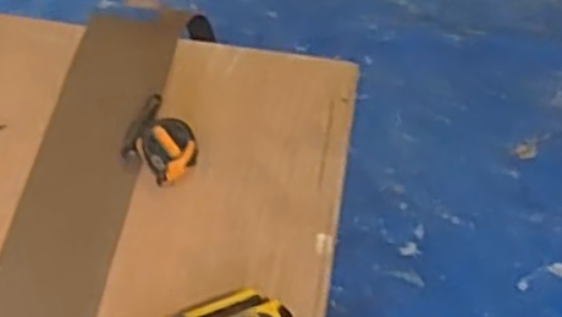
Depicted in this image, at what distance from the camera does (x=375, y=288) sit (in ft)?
5.050

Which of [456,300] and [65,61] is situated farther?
[456,300]

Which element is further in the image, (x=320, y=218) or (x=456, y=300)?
(x=456, y=300)

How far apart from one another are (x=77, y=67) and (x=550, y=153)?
1064 mm

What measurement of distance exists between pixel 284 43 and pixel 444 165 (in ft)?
1.408

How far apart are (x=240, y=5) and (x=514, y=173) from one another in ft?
2.219

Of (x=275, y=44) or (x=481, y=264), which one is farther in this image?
(x=275, y=44)

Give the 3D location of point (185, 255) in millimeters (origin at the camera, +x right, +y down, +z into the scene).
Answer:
(-98, 98, 865)

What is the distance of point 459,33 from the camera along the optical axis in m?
1.851

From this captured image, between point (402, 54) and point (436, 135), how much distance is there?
19.9 cm

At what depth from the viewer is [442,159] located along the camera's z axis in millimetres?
1690

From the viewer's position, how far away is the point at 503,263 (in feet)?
5.203

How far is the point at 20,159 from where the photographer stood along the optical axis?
920mm

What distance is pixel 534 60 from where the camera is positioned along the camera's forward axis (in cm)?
184.3

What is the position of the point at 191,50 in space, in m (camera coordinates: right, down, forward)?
(-0.106, -0.127, 0.996)

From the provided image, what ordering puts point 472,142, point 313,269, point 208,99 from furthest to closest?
1. point 472,142
2. point 208,99
3. point 313,269

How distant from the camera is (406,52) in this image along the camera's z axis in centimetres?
181.3

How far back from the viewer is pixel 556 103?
179.3 centimetres

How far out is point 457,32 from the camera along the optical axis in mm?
1853

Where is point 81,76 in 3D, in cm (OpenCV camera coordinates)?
(-22.9, -9.4, 95.8)

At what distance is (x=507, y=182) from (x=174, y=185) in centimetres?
94.0

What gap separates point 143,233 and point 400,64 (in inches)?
40.86

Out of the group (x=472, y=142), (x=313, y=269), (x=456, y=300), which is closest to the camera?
(x=313, y=269)
